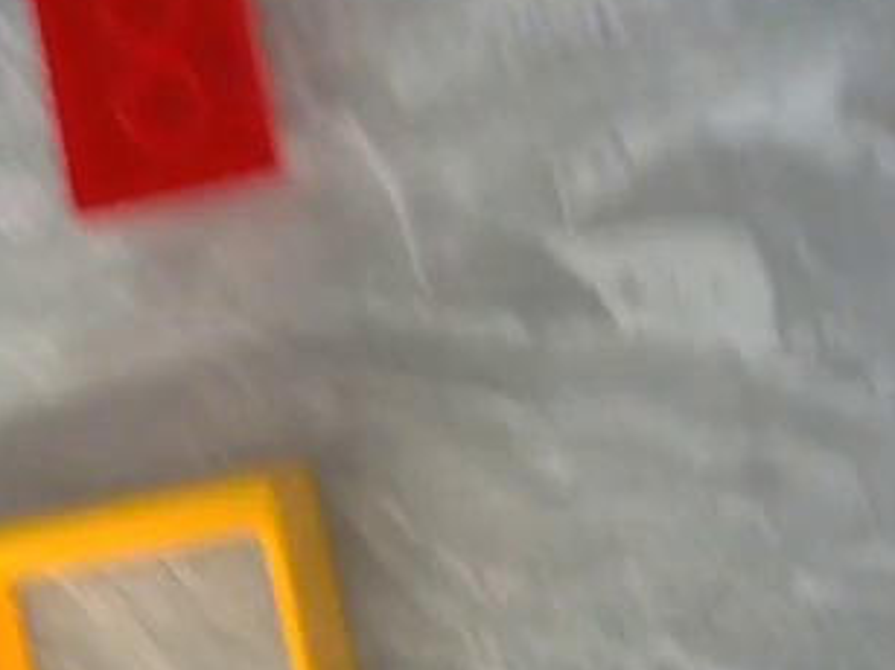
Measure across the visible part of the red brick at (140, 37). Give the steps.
Actual span ~ 3.2 cm
Opposite edges: (42, 58), (254, 15)
Span in the image = sqrt((254 - 42)**2 + (58 - 15)**2) = 216 px
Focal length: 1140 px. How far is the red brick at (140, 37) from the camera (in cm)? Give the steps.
Depth = focal length * actual span / span in the image = 1140 * 3.2 / 216 = 16.9 cm
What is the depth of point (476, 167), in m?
0.181
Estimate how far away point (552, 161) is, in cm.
17.9
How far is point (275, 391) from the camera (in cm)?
18.6
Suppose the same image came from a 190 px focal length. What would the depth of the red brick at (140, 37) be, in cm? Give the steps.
Depth = focal length * actual span / span in the image = 190 * 3.2 / 216 = 2.8 cm
